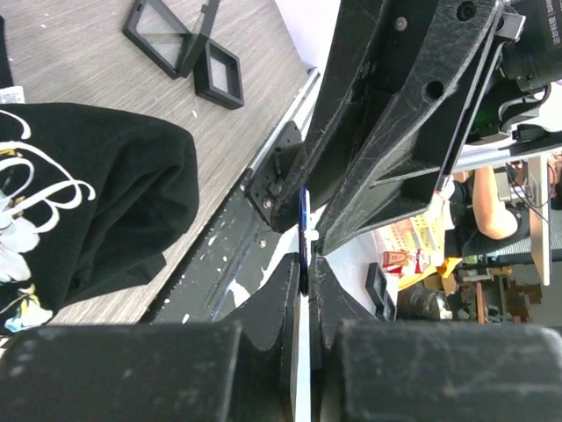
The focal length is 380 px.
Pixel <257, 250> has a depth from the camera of 502 millimeters.
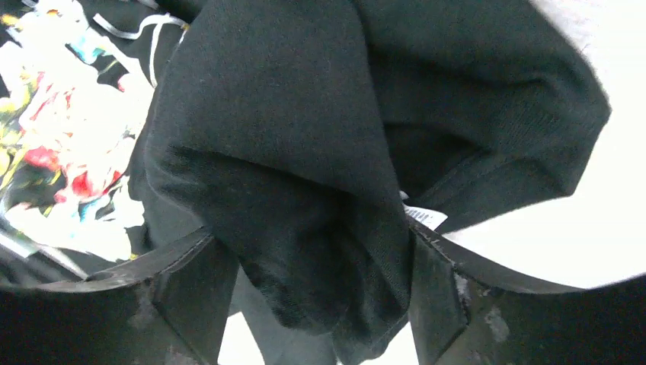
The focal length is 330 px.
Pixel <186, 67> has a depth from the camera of 100 millimeters.
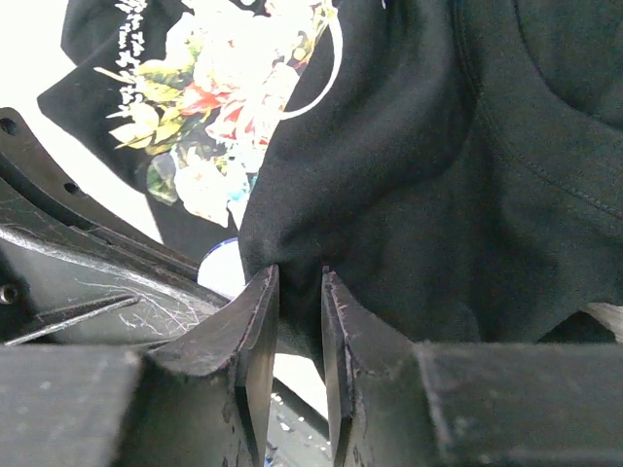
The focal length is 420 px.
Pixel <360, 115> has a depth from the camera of 167 millimeters.
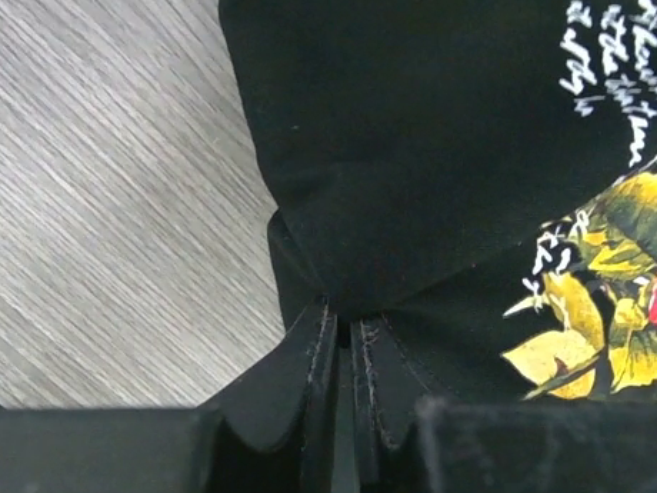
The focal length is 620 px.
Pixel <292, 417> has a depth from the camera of 80 millimeters.
